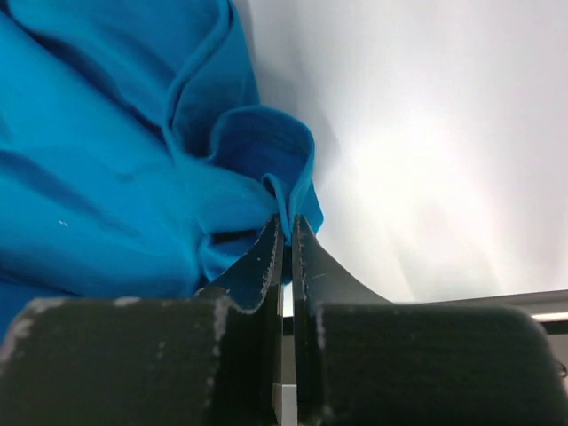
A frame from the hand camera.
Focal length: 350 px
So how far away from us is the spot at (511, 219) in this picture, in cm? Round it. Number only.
21
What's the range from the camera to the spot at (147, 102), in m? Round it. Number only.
0.18
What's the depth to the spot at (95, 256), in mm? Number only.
259
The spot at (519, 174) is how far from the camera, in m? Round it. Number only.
0.20
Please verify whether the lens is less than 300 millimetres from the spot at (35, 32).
yes
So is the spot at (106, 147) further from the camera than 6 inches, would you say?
yes
